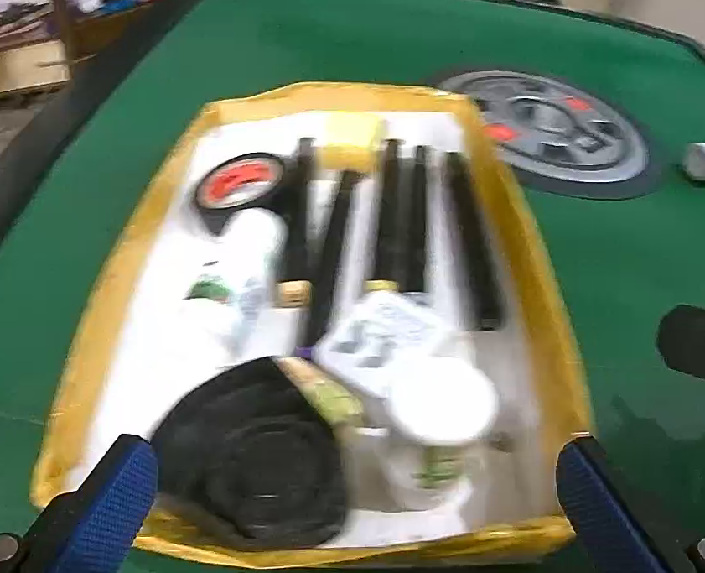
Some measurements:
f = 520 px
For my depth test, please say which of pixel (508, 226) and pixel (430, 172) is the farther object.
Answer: Pixel (430, 172) is farther.
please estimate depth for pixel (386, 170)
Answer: Looks like 31.7 cm.
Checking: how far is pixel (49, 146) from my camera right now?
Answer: The depth is 35.2 cm.
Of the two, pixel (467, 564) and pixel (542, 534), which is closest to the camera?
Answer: pixel (542, 534)
